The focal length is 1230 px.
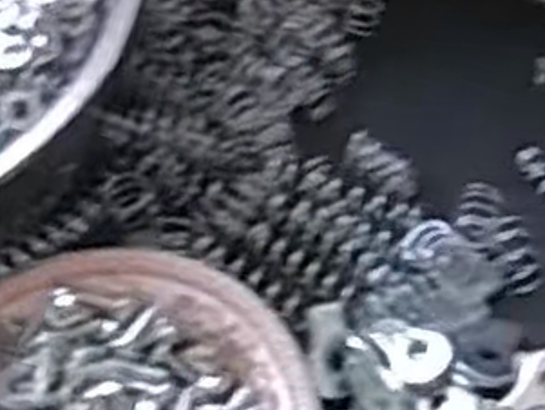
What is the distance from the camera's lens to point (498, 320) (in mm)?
382

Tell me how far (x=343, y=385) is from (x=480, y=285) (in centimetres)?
5.4

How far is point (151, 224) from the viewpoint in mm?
407

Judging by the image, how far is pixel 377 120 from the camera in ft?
1.456

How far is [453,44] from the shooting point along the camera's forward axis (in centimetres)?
44.2

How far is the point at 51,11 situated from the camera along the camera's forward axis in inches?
15.26

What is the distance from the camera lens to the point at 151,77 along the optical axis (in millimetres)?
417

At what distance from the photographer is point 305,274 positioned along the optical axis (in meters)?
0.393

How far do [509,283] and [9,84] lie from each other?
0.537ft

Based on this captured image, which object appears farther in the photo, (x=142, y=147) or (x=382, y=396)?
(x=142, y=147)

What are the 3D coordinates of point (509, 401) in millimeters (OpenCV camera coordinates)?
(71, 59, 367)

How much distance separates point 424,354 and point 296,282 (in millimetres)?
48

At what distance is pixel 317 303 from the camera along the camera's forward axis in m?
0.387

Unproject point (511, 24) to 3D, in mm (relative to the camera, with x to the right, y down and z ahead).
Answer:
(86, -65, 436)

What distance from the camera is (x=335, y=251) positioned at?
39.5 centimetres

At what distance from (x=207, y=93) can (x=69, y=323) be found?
9.9 centimetres

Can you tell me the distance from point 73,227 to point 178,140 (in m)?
0.044

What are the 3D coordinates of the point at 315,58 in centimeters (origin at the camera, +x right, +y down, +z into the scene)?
(1.5, -5.1, 42.7)

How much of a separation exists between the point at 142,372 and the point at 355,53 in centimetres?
15.2
